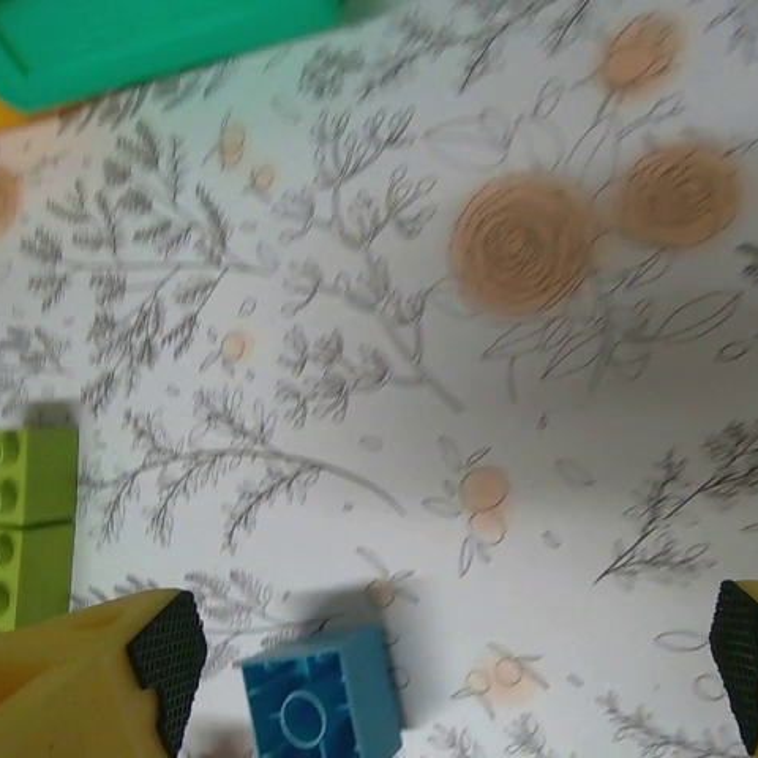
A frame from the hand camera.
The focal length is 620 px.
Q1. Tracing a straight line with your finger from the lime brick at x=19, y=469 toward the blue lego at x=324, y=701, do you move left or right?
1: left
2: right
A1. 2

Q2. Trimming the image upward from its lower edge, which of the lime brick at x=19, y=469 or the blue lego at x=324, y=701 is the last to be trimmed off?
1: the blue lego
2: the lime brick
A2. 2

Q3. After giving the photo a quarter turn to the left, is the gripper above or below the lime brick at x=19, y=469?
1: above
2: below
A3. 1

